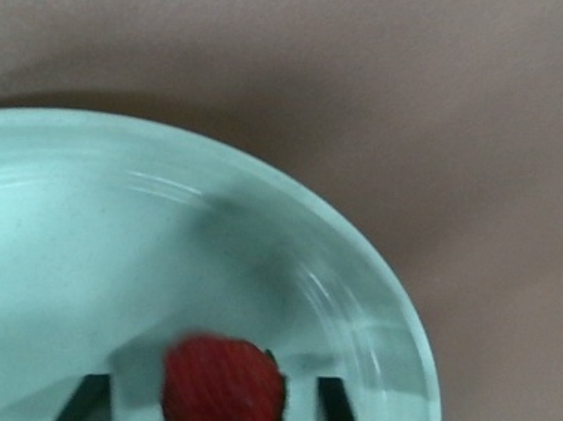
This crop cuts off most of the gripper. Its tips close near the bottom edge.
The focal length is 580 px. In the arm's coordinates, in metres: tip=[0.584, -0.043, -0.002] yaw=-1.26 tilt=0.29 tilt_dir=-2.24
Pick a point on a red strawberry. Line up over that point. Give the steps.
Red strawberry: pixel (222, 399)
Going straight down, the gripper lands at: (212, 404)
Offset right in the image ≈ 0.000 m
Offset up in the image ≈ 0.021 m
Image right, in the arm's axes = (cos(yaw), sin(yaw)) = (cos(-1.26), sin(-1.26)) = (0.306, -0.952)
Image up, in the arm's axes = (-sin(yaw), cos(yaw)) = (0.952, 0.306)
Move = offset right × image right + offset up × image up = 0.000 × (0.306, -0.952) + 0.021 × (0.952, 0.306) = (0.020, 0.006) m
Target = tip + move = (0.584, -0.043) + (0.020, 0.006) = (0.604, -0.037) m
Length of the move = √(0.020² + 0.006²) = 0.021 m
Lined up before moving (within 0.02 m)? 0.021 ≥ 0.02, so no
